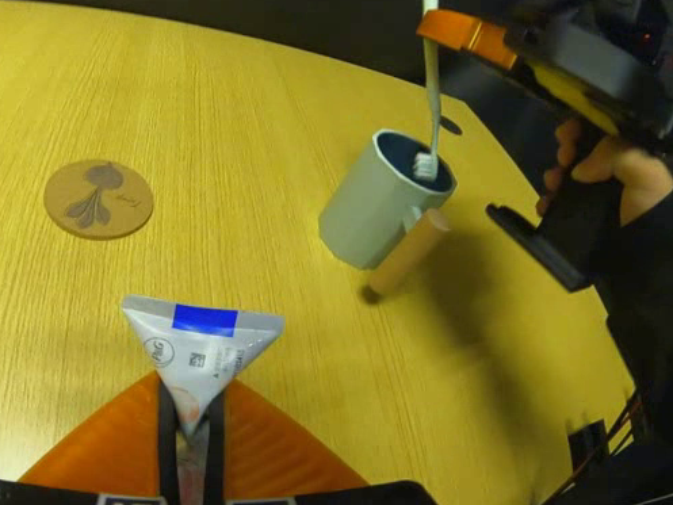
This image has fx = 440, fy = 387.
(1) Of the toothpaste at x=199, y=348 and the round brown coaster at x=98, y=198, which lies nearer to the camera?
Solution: toothpaste
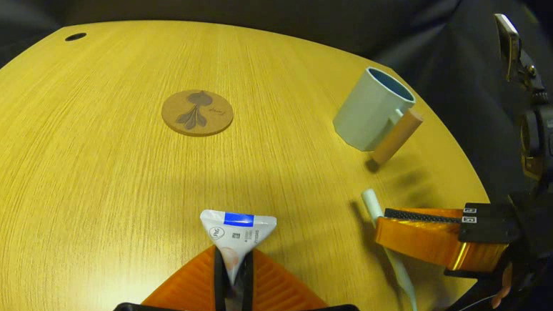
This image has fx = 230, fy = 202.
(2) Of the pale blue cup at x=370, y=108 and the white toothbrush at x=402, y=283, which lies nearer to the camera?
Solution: white toothbrush
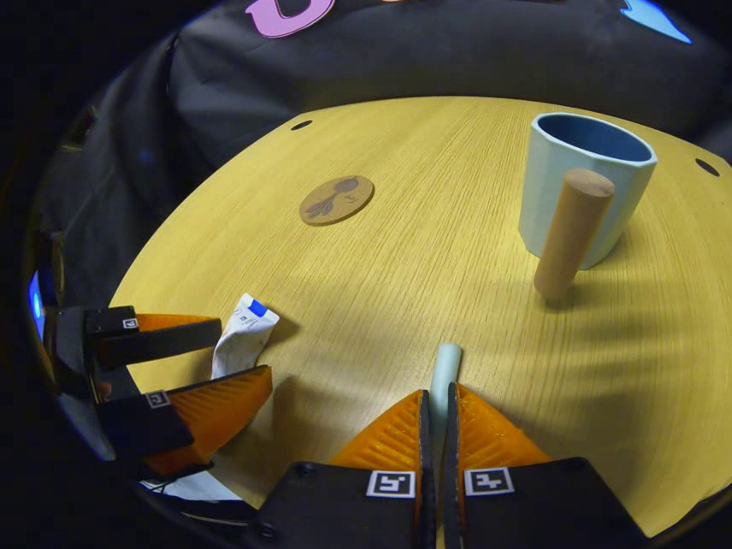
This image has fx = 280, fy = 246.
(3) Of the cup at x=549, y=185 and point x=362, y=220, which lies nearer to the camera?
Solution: cup at x=549, y=185
